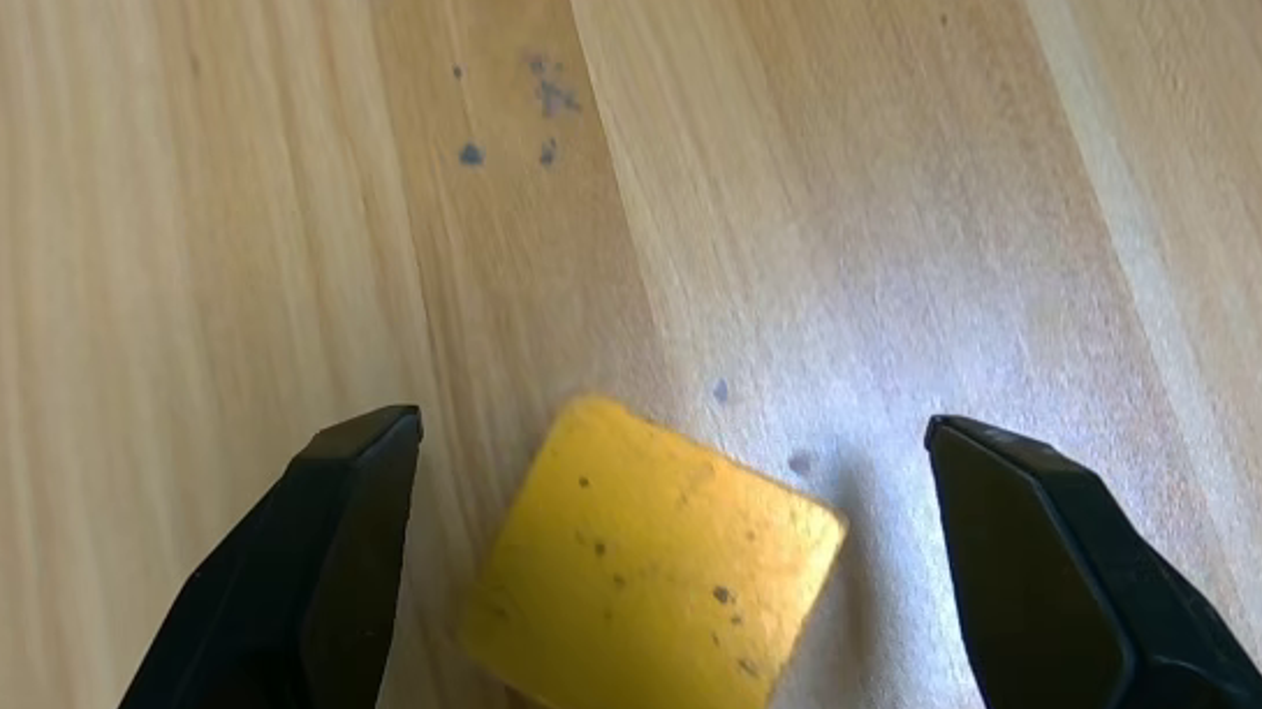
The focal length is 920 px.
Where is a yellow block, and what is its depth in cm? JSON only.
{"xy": [654, 575], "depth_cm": 11.4}
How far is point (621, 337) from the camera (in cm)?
16.1
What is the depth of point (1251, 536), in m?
0.146
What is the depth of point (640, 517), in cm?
11.6
